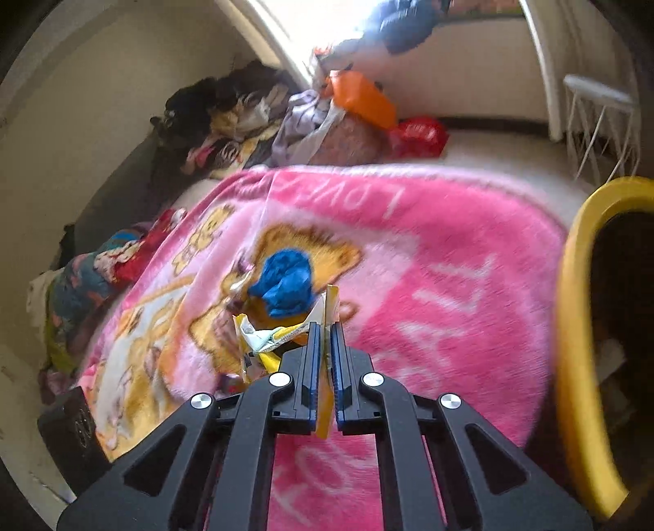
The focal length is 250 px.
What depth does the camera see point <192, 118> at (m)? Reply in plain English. The range from the camera to point <192, 118> is 1.2 m.
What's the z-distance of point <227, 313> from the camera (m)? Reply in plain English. From where the picture was taken, point <227, 313> is about 0.3 m away.
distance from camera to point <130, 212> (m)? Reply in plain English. The z-distance from the camera to point <130, 212> is 1.5 m.
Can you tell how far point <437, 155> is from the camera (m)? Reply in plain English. In this image, the depth of point <437, 155> is roughly 1.1 m.
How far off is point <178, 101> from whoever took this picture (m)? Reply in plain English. From where the picture was taken, point <178, 101> is about 1.2 m away.
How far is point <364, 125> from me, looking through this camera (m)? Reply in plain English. The depth of point <364, 125> is 1.2 m.
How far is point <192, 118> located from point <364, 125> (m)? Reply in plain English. The straight-line distance between point <192, 118> and point <364, 125> is 1.1 m.
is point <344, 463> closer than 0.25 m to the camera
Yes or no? yes
